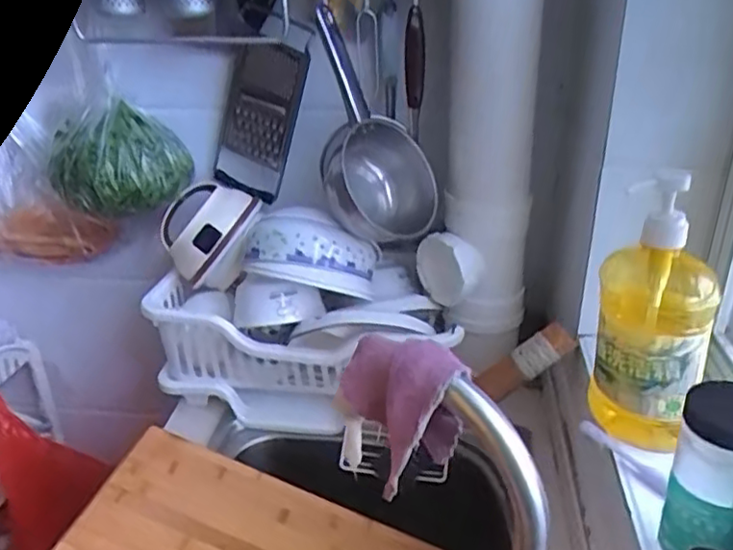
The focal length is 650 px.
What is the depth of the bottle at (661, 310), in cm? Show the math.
Edges: (669, 168), (643, 448)
Real size ≈ 26.0 cm
Size in the image = √((669 - 643)² + (448 - 168)²) = 281 px
Depth = focal length · real size / size in the image = 650 · 26.0 / 281 = 60.1 cm
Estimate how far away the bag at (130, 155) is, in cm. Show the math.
Edges: (48, 165), (194, 165)
Real size ≈ 22.2 cm
Size in the image = 194 - 48 = 146 px
Depth = focal length · real size / size in the image = 650 · 22.2 / 146 = 98.8 cm
